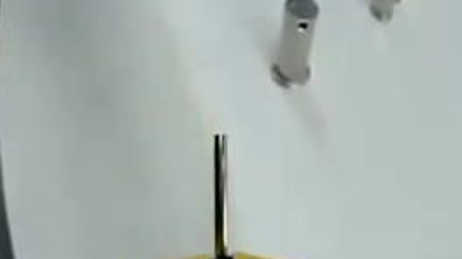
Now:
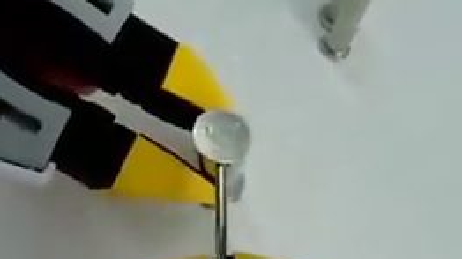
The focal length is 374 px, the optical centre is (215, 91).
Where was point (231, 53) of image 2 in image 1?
hidden
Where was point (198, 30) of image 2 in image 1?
out of view
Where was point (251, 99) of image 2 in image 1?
[313, 38]
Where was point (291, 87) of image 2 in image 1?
[344, 34]
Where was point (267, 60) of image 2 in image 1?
[327, 15]
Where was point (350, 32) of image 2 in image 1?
out of view
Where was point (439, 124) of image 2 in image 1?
[458, 75]
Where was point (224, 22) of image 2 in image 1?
out of view
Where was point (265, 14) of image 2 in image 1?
out of view
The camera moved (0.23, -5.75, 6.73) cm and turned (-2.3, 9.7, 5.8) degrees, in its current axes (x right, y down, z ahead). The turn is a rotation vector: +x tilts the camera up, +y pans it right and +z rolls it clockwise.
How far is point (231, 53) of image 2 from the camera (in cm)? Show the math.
Same point in image 1: hidden, so can't triangulate
Estimated depth ≈ 21.4 cm
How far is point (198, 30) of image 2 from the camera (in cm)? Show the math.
Same point in image 1: out of view, so can't triangulate
Estimated depth ≈ 22.1 cm
